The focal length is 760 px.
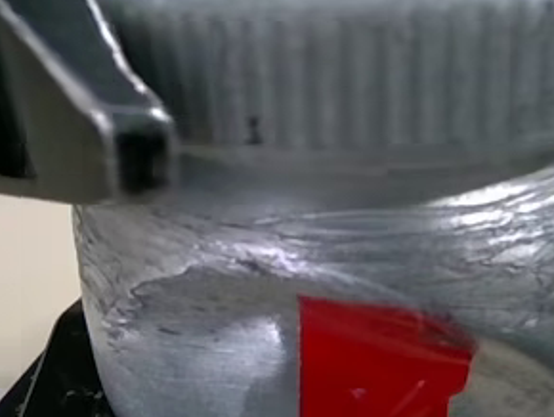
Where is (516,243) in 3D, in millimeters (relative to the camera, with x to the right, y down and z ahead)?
(17, 3, 54)

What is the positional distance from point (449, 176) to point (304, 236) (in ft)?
0.035

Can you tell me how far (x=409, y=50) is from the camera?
4.9 centimetres

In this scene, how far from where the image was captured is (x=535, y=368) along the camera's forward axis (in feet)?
0.182

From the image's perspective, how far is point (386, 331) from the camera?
0.054 metres

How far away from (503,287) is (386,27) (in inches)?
0.80

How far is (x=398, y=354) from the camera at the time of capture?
5.5 cm

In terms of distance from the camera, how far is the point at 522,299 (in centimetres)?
5.4

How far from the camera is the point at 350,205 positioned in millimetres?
52

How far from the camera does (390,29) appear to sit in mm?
49

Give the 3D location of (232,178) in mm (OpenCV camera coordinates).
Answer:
(-3, -2, 53)

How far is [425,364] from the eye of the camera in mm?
55

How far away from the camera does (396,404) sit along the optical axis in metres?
0.055

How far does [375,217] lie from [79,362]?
0.111ft

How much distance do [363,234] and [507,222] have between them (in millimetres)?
10

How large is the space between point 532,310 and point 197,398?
26 mm

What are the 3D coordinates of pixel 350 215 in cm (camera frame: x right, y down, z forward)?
(0.5, 0.1, 5.3)
